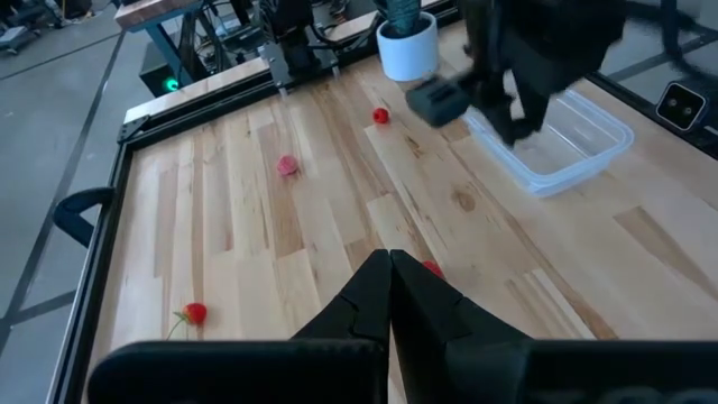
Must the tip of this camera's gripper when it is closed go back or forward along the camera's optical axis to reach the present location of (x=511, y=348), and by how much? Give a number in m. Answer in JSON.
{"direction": "back", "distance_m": 0.070}

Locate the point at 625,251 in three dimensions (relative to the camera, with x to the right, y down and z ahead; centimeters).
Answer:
(25.3, 4.4, 34.5)

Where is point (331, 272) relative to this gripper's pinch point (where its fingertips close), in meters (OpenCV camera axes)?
(-0.044, 0.056, 0.302)

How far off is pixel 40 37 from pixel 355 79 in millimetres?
6063

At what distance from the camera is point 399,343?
0.089 metres

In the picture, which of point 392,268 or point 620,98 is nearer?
point 392,268

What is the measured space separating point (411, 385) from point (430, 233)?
0.339 m

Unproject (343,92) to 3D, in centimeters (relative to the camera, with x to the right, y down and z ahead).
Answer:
(-3.2, -20.0, 64.3)

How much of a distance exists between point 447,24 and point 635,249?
552mm

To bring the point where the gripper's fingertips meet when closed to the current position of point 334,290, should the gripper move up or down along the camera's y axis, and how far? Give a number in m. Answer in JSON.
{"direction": "down", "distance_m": 0.073}

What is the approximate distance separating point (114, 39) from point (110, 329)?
183.89 inches

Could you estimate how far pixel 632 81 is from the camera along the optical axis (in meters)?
0.483

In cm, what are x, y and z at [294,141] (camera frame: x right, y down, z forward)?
(-10.8, -10.2, 58.5)

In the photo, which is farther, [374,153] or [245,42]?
[245,42]

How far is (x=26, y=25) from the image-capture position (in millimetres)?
4356

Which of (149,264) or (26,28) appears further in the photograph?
(26,28)

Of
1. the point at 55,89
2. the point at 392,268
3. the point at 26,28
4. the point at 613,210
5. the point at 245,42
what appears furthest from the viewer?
the point at 26,28

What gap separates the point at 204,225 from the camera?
0.512 meters

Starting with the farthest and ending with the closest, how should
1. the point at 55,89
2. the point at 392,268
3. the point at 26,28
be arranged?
1. the point at 26,28
2. the point at 55,89
3. the point at 392,268

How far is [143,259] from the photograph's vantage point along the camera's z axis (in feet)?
1.628

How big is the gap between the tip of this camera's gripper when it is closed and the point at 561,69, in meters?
0.245

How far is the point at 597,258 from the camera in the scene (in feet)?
1.139

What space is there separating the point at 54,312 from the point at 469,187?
79.21 inches

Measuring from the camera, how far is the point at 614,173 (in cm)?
40.4

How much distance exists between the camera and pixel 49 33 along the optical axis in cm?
469.4

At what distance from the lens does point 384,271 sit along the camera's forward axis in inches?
3.51

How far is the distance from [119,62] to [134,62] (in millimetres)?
216
